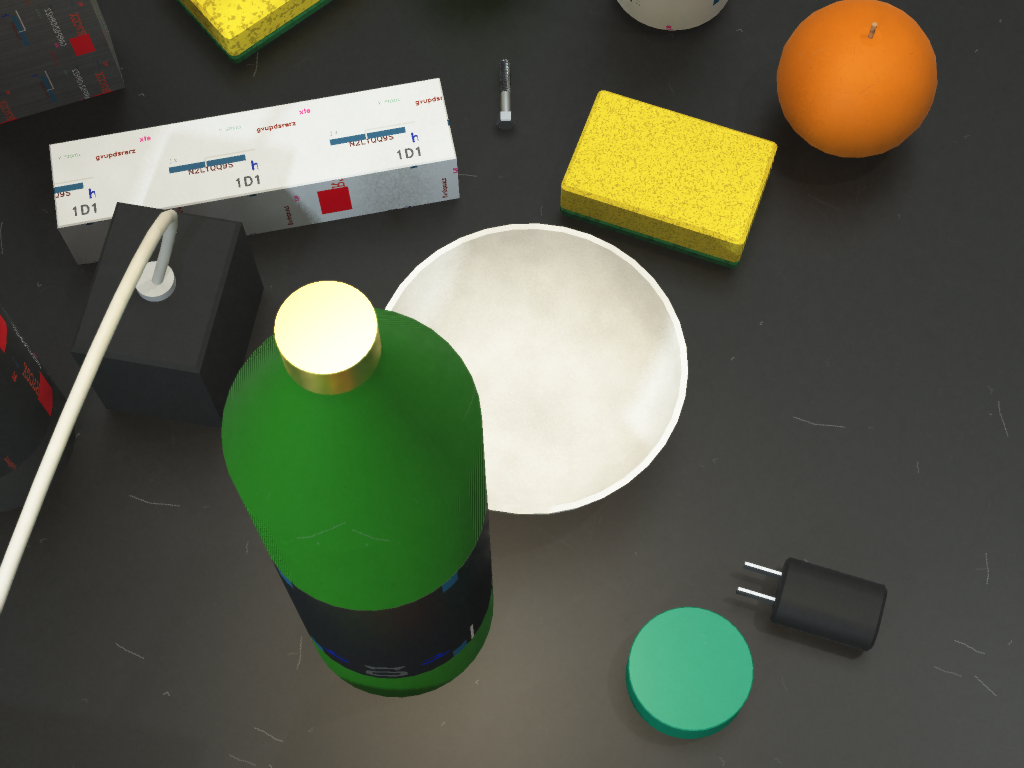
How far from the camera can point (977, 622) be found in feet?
2.481

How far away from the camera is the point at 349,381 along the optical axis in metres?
0.478

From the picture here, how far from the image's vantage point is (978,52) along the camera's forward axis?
87.8 cm

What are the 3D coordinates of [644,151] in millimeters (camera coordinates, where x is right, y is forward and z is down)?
(67, 821, -118)

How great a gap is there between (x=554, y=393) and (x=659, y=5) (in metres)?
0.222

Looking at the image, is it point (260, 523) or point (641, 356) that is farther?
point (641, 356)

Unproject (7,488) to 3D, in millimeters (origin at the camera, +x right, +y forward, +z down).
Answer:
(-236, 758, 49)

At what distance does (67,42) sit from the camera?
2.698 ft

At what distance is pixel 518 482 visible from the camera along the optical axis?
2.540ft

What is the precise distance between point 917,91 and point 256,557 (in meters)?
0.394

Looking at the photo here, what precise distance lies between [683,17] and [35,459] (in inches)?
15.99

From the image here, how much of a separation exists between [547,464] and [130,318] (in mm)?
208

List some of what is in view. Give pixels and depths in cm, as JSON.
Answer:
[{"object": "cylinder", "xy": [689, 672], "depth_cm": 72.7}, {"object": "plug", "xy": [824, 602], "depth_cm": 73.8}]

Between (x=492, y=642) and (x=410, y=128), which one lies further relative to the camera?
(x=410, y=128)

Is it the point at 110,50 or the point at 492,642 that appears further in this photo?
the point at 110,50

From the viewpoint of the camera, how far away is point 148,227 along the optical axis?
0.756 m

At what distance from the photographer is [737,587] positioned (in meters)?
0.763

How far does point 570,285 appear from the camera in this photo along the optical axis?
80.1 cm
